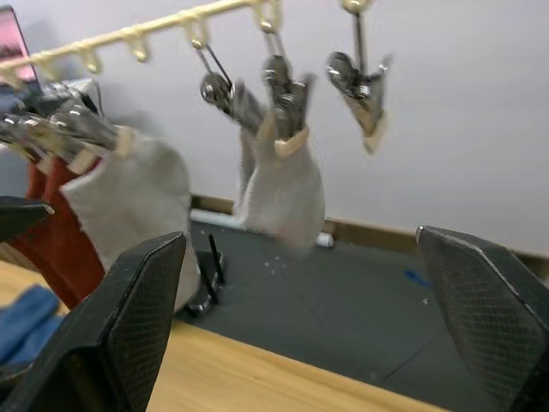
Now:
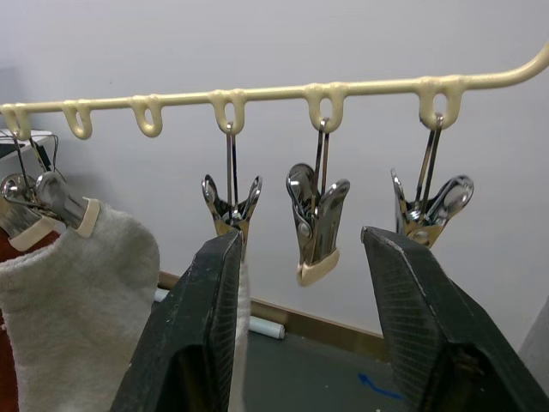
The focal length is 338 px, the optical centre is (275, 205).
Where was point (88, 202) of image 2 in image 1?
[120, 129]
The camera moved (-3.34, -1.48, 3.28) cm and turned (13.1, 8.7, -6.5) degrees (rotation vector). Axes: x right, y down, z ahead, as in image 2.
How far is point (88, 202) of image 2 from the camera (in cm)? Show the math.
Match in image 1: (120, 129)
Lens distortion: small
With the camera's turn undone = (120, 129) rotated by (-13.1, -8.7, 6.5) degrees = (65, 184)
Shift in x = 65 - 88 = -23 px
Pixels from centre = 65 - 275 = -210 px
Depth = (focal length · move right - pixels from centre · move ahead) / shift = (338 · (-3.34) - (-210) · 3.28) / (-23) = (-1128.92 - (-688.8)) / (-23) = -440.12 / (-23) = 19.1 cm
